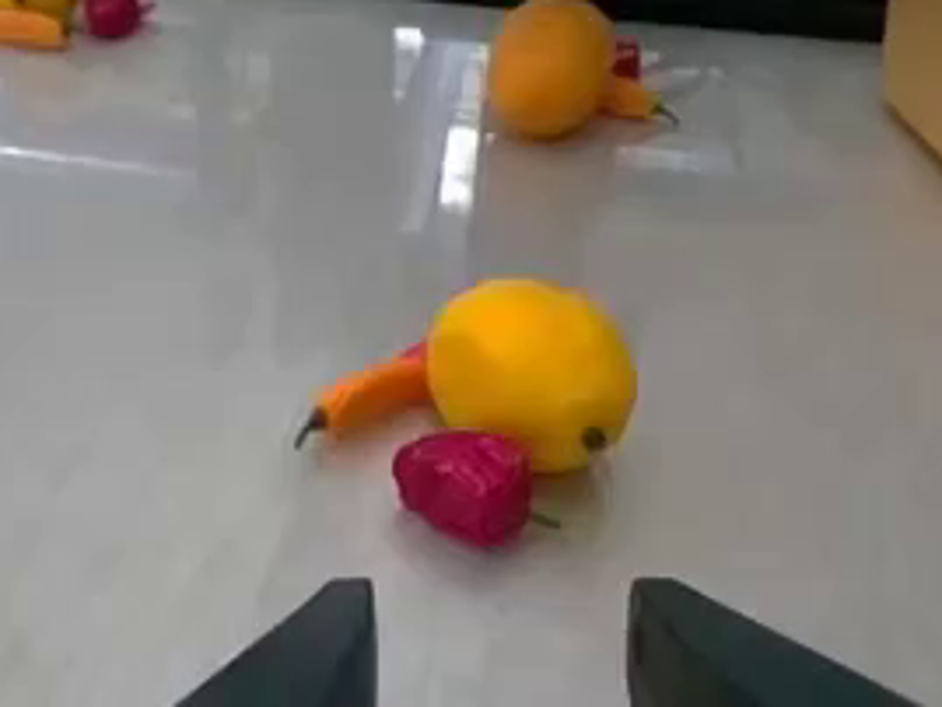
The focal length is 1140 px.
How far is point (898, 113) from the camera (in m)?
0.557
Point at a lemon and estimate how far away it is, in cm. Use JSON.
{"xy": [527, 365], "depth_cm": 30.1}
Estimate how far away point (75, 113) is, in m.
0.513
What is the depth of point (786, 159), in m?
0.512
